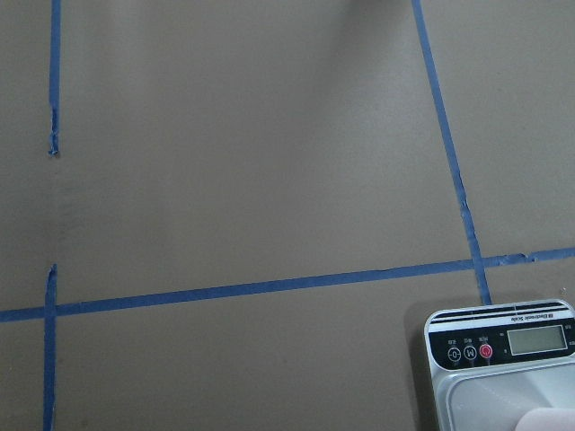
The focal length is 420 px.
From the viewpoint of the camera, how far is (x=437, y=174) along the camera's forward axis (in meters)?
0.43

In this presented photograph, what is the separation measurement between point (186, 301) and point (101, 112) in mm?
209

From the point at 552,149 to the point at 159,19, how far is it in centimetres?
44.7

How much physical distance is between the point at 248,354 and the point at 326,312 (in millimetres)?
80

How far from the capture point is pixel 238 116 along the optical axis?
0.43 metres

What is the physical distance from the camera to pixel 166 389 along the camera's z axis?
1.192 feet

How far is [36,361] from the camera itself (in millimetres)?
361

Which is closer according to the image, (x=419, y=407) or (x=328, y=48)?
(x=419, y=407)

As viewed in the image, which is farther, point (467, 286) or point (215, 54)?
point (215, 54)

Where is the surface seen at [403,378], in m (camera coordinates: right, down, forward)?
(0.105, 0.146, 0.379)

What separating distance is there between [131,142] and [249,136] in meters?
0.12

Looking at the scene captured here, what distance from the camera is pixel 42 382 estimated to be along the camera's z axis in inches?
14.07

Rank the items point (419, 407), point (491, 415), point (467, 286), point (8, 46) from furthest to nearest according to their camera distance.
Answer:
point (8, 46) > point (467, 286) > point (419, 407) > point (491, 415)

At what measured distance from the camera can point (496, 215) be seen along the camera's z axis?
1.392 ft

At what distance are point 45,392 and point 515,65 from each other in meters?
0.57

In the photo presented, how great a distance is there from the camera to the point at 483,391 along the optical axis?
1.141 ft

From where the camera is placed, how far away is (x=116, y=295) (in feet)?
1.24

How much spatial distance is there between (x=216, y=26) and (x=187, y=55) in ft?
0.16

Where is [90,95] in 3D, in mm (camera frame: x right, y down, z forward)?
(-201, -124, 424)

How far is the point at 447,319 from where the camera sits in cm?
37.5

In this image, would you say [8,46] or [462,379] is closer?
[462,379]

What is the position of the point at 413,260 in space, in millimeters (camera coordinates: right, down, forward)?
(122, 42, 407)

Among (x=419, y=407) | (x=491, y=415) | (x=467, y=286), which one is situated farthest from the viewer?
(x=467, y=286)
